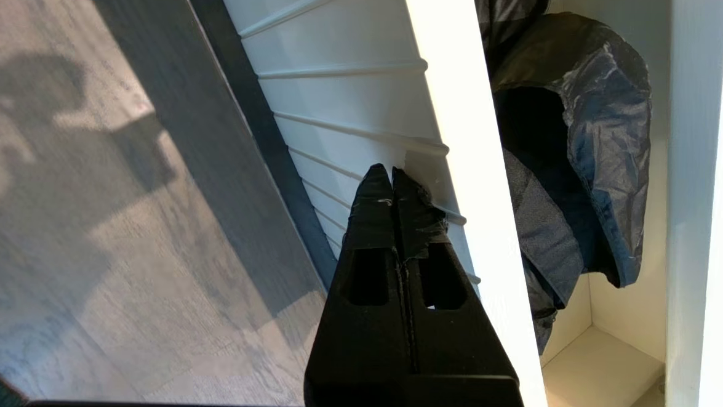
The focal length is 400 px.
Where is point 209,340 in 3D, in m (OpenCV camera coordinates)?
(-0.202, 0.182, 0.520)

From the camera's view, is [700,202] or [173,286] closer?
[700,202]

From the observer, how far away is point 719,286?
0.197m

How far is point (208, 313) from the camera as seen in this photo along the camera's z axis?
512 mm

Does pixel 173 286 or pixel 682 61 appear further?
pixel 173 286

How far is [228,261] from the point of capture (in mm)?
508

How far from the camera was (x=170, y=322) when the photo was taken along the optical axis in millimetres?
490

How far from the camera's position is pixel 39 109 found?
378mm

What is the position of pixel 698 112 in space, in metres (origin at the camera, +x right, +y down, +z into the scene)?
(0.138, -0.037, 0.164)

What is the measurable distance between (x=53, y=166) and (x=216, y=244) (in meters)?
0.189

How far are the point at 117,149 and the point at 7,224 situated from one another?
0.127 meters

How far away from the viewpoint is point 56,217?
40.6 centimetres

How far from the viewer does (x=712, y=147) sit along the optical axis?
0.165 meters

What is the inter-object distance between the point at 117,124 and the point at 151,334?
25.5 centimetres

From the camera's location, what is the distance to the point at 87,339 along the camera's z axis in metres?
0.447

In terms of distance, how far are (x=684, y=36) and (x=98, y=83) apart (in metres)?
0.465

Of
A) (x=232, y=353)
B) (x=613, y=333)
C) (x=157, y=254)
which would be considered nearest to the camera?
(x=613, y=333)

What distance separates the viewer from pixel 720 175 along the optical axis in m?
0.169

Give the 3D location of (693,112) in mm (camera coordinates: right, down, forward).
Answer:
(137, -37, 166)

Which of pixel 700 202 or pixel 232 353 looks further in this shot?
pixel 232 353

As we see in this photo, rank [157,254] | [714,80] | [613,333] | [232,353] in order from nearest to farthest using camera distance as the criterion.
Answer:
[714,80]
[613,333]
[157,254]
[232,353]

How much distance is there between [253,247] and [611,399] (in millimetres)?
414

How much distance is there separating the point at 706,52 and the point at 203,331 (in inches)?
21.41
